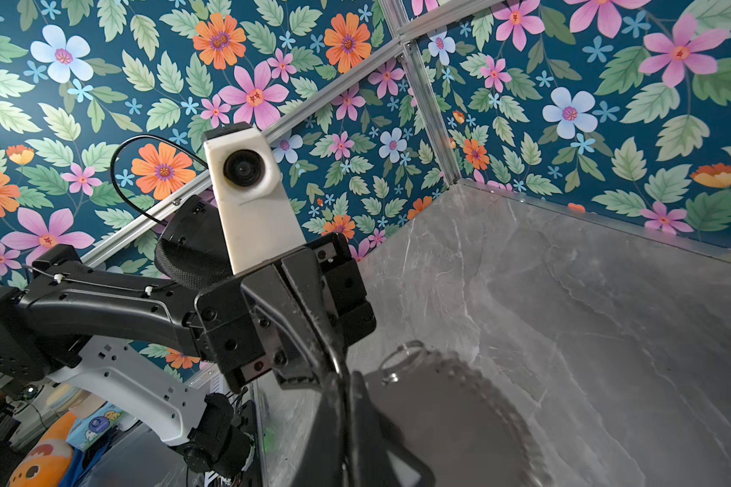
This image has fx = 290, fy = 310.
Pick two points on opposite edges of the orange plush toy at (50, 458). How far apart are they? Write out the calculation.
Physical size ≈ 10.1 cm
Edges: (35, 445), (66, 471)
Size in pixels = √((66 - 35)² + (471 - 445)²) = 40 px
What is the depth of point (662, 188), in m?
0.43
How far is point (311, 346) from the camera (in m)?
0.11
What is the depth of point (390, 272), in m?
0.69
